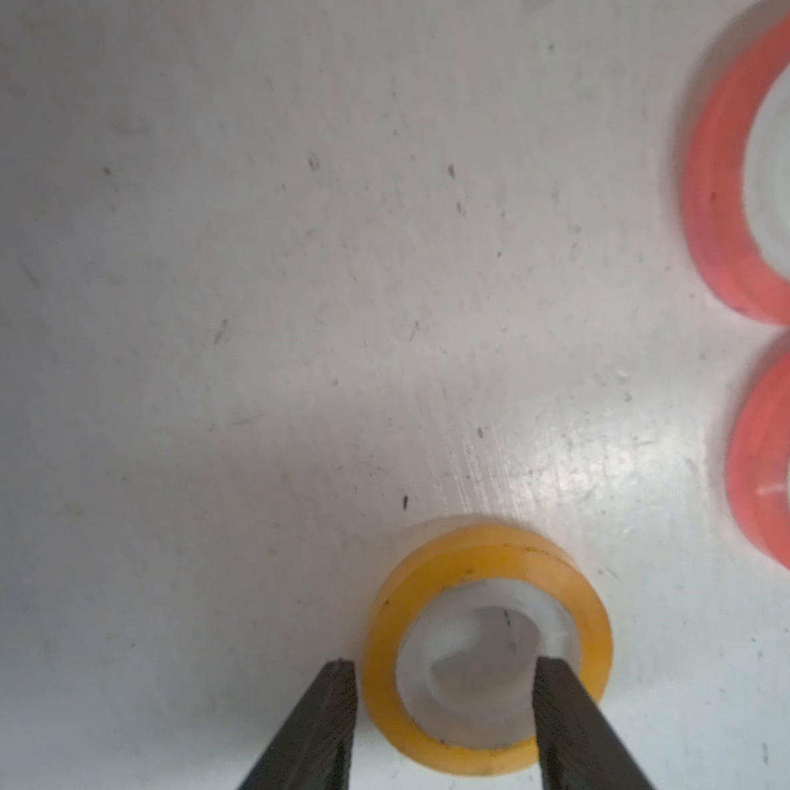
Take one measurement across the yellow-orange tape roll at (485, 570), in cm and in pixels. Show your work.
Actual span ≈ 5.4 cm
Edge pixels: (389, 740), (570, 560)
Span in pixels = √((570 - 389)² + (740 - 560)²) = 255 px
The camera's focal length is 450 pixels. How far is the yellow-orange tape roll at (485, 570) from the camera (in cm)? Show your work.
Distance from the camera = focal length × actual span / span in pixels = 450 × 5.4 / 255 = 9.5 cm
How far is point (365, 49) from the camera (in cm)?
7.7
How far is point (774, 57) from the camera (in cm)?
7.9
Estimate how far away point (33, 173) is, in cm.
7.7
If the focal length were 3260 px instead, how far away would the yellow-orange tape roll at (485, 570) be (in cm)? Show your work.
Distance from the camera = focal length × actual span / span in pixels = 3260 × 5.4 / 255 = 69.0 cm
